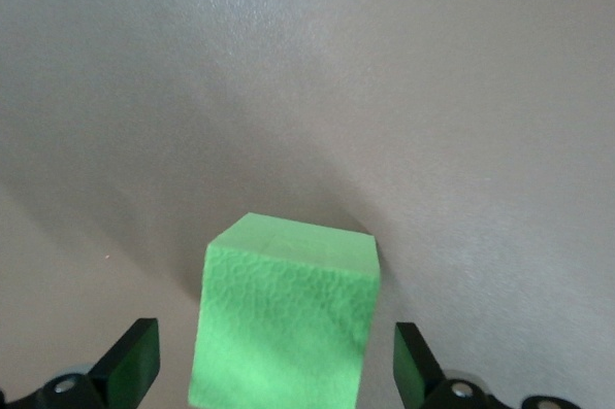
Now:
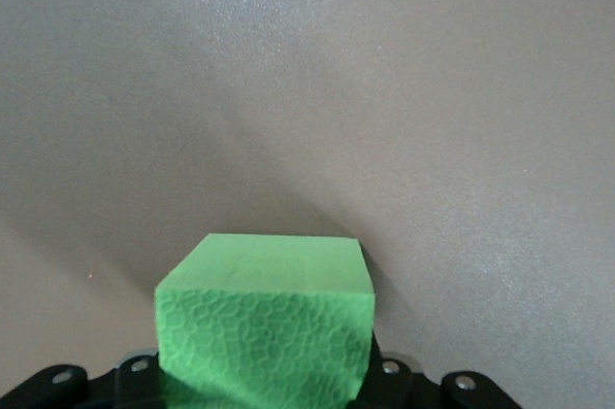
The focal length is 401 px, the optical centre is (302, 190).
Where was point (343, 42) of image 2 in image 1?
[343, 60]
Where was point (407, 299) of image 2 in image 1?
[388, 291]
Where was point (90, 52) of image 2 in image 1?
[116, 55]
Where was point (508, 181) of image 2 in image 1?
[482, 190]
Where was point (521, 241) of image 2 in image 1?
[491, 244]
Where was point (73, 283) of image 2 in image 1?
[88, 263]
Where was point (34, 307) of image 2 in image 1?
[51, 283]
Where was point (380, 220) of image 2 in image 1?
[368, 220]
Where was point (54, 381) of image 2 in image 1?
on the gripper
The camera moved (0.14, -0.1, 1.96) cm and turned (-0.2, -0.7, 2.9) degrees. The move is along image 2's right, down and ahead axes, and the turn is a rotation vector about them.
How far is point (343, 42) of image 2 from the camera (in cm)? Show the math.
Same point in image 1: (343, 60)
Lens distortion: small
Corrected for the turn = (343, 60) rotated by (0.2, 0.7, -2.9) degrees = (341, 56)
Shift in y = 56 - 42 = 14 px
Pixels from centre = 56 - 190 = -134 px
Depth = (focal length * move down - pixels from centre * move ahead) / shift = (401 * (-0.1) - (-134) * 1.96) / 14 = (-40.1 - (-262.64)) / 14 = 222.54 / 14 = 15.9 cm
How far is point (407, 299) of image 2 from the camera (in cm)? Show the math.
Same point in image 1: (388, 291)
Lens distortion: small
Corrected for the turn = (388, 291) rotated by (0.2, 0.7, -2.9) degrees = (398, 285)
Shift in y = 285 - 299 = -14 px
Pixels from centre = 285 - 190 = 95 px
Depth = (focal length * move down - pixels from centre * move ahead) / shift = (401 * (-0.1) - 95 * 1.96) / (-14) = (-40.1 - 186.2) / (-14) = -226.3 / (-14) = 16.2 cm
